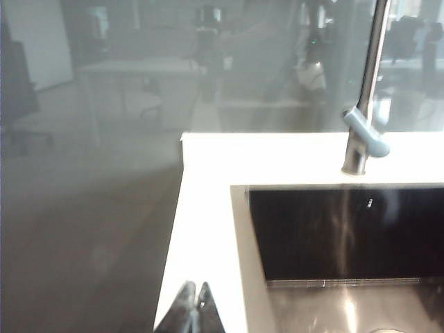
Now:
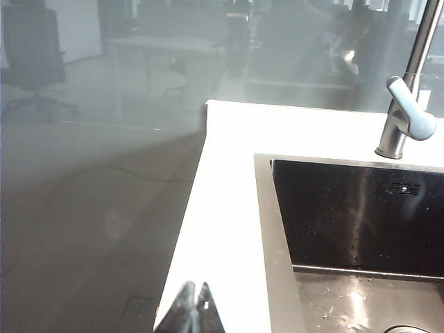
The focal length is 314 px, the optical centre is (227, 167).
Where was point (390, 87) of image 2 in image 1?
[347, 116]
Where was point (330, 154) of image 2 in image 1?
[300, 177]
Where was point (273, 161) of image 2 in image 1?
[248, 191]
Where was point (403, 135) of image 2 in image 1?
[363, 154]
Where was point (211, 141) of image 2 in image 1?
[188, 173]
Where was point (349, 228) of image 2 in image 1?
[324, 245]
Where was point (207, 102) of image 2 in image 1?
[181, 137]
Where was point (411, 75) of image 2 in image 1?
[364, 101]
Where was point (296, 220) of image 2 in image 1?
[274, 242]
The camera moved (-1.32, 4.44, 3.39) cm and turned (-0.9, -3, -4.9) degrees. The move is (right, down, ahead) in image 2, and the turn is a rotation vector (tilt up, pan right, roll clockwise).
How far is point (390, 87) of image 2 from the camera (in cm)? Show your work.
Same point in image 1: (347, 116)
Lens distortion: small
With the camera's turn undone = (347, 116) rotated by (0.9, 3, 4.9) degrees = (371, 121)
Parallax in y = 121 - 87 = 34 px
Pixels from centre = 121 - 167 = -46 px
Depth = (focal length × move down - pixels from centre × move ahead) / parallax = (314 × 4.44 - (-46) × 3.39) / 34 = (1394.16 - (-155.94)) / 34 = 1550.1 / 34 = 45.6 cm
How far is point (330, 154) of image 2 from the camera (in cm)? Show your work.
Same point in image 1: (300, 177)
Lens distortion: small
With the camera's turn undone = (300, 177) rotated by (0.9, 3, 4.9) degrees = (317, 179)
Parallax in y = 179 - 154 = 25 px
Pixels from centre = 179 - 167 = 12 px
Depth = (focal length × move down - pixels from centre × move ahead) / parallax = (314 × 4.44 - 12 × 3.39) / 25 = (1394.16 - 40.68) / 25 = 1353.48 / 25 = 54.1 cm
